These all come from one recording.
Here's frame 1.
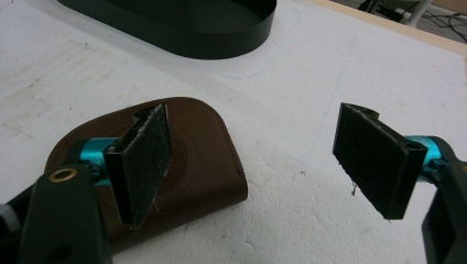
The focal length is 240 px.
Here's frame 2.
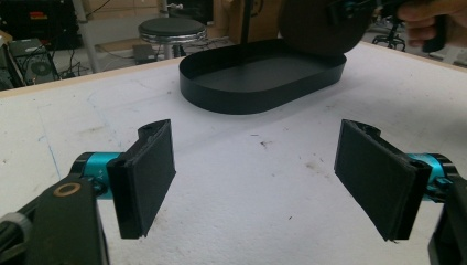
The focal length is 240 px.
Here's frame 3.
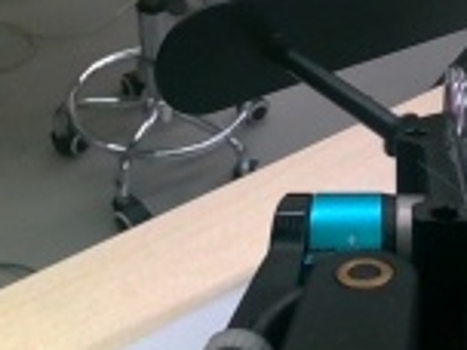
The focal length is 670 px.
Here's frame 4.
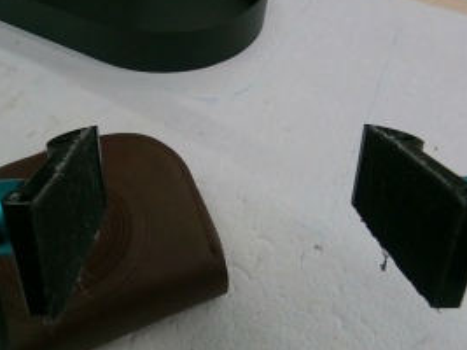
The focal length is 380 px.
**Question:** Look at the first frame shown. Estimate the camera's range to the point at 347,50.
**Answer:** 27.3 cm

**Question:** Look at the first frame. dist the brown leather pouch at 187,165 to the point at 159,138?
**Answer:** 4.5 cm

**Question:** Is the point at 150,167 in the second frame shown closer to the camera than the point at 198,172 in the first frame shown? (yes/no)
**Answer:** yes

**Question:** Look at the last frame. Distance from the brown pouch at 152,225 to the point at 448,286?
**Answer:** 9.7 cm

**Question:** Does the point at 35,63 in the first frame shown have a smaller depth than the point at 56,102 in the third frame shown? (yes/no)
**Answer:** yes

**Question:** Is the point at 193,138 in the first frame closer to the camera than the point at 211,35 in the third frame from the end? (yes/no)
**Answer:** yes

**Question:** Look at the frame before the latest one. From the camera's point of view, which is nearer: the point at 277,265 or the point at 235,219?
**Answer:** the point at 277,265

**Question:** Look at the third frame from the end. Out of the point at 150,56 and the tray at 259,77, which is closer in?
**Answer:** the tray at 259,77

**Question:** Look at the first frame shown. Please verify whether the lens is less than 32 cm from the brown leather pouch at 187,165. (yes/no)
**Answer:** yes

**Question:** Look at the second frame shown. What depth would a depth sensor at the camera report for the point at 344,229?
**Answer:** 17.2 cm

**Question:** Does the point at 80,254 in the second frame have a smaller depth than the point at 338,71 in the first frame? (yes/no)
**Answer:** yes

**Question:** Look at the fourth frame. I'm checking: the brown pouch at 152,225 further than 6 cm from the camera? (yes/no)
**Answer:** yes

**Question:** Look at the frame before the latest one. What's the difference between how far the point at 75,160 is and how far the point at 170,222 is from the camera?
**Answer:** 96.4 cm

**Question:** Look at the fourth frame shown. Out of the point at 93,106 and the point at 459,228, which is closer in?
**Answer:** the point at 459,228

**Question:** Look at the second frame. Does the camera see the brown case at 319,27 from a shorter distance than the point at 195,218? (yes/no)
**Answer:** no

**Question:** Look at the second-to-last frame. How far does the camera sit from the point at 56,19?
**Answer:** 170.1 cm

